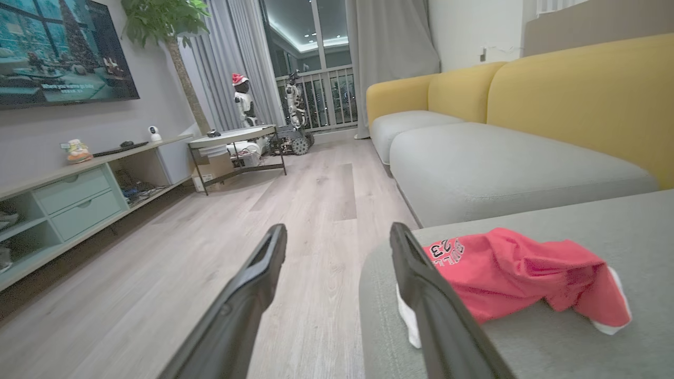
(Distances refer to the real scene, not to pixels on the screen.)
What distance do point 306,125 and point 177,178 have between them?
72.17 inches

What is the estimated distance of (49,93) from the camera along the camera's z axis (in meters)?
1.571

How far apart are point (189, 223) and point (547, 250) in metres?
1.925

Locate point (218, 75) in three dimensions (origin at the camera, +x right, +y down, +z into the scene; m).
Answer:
(-1.553, -1.519, 3.432)

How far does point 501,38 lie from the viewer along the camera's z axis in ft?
6.140

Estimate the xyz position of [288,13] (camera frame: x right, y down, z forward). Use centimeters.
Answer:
(-66.9, -246.1, 360.6)

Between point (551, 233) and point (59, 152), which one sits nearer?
point (551, 233)

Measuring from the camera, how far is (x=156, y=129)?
92.47 inches

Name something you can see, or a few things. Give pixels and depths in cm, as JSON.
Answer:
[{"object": "low shelf", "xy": [78, 194], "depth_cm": 143.6}, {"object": "TV", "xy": [57, 47], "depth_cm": 164.2}]

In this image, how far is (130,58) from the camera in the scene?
230.0 cm

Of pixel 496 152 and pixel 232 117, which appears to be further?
pixel 232 117

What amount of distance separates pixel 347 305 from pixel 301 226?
646 mm

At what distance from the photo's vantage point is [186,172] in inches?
89.21

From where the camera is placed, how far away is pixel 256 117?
3451 mm

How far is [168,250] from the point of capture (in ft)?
4.755

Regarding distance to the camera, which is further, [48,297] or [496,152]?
[48,297]

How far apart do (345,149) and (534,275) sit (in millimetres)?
2900

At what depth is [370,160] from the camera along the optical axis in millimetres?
2490
